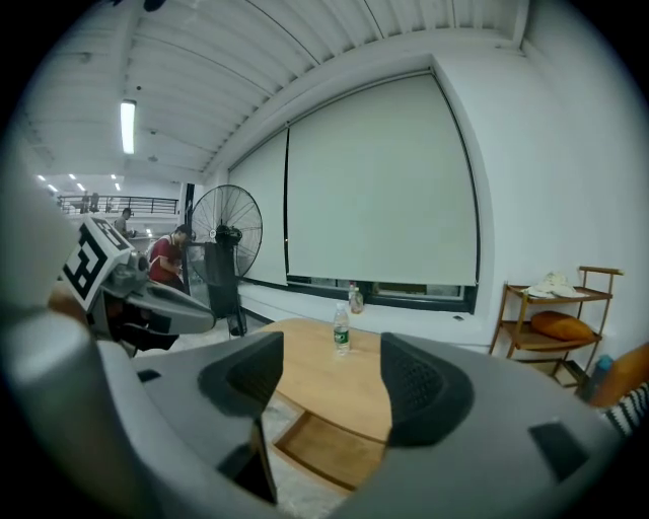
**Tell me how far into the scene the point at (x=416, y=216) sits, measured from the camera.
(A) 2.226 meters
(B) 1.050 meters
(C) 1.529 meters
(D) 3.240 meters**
(B)

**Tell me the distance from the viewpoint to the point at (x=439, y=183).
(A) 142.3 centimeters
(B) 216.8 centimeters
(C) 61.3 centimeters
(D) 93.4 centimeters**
(D)

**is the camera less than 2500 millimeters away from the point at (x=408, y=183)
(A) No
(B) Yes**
(B)

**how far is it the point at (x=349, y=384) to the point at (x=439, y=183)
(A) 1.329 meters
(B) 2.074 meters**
(A)

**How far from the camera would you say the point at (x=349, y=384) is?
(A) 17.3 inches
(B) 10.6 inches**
(A)

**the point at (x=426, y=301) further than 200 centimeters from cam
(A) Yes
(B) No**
(B)

